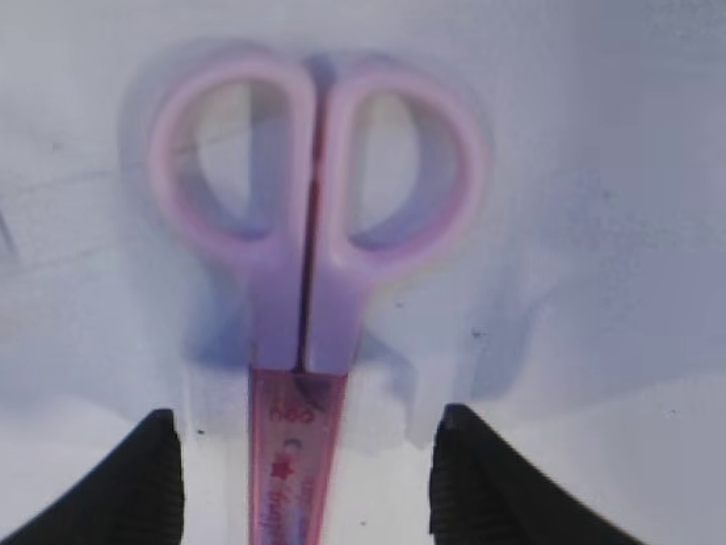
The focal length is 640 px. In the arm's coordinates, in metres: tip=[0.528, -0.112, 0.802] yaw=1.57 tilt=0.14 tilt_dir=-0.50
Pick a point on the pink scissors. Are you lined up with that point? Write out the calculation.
Pink scissors: at (307, 276)
Going straight down, the gripper lands at: (302, 422)
Offset right in the picture ≈ 0.000 m
Offset up in the picture ≈ 0.029 m
Picture right, in the arm's axes = (cos(yaw), sin(yaw)) = (cos(1.57), sin(1.57)) = (0.001, 1.000)
Picture up, in the arm's axes = (-sin(yaw), cos(yaw)) = (-1.000, 0.001)
Move = offset right × picture right + offset up × picture up = 0.000 × (0.001, 1.000) + 0.029 × (-1.000, 0.001) = (-0.029, 0.000) m
Target = tip + move = (0.528, -0.112) + (-0.029, 0.000) = (0.499, -0.112) m
Distance to move = √((-0.029)² + 0.000²) = 0.029 m
Lined up (within 0.02 m)? 0.029 ≥ 0.02, so no
